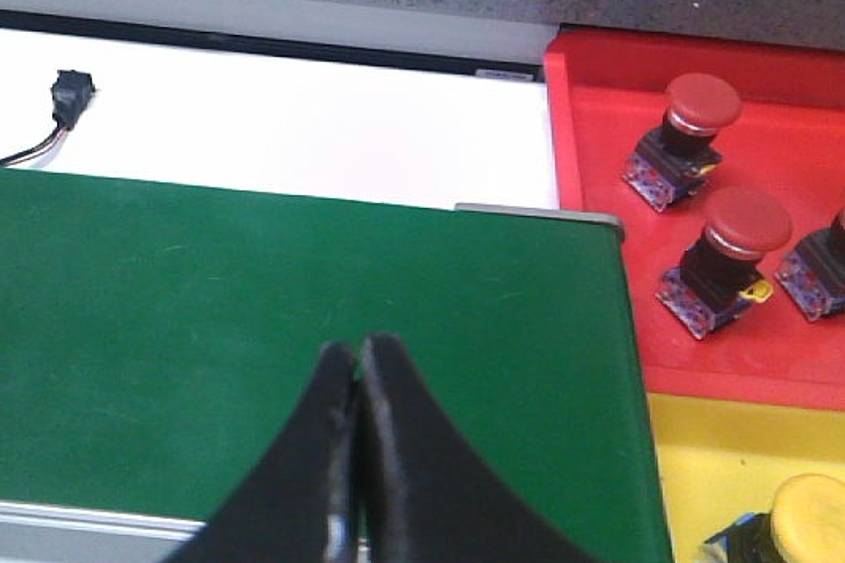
(1) Splitting the image down the middle, would the left piece hold more or less of the yellow plastic tray at column 726, row 452 than the right piece?
A) less B) more
Solution: A) less
(2) Is the gripper's horizontal pixel coordinate smaller or larger than the yellow button at column 818, row 516's, when x is measured from the right edge of the camera image?
A) larger B) smaller
Solution: A) larger
(3) In the camera's view, shifting the gripper which way, right or left, would widen the sideways gap to the yellow button at column 818, row 516?
A) right B) left
Solution: B) left
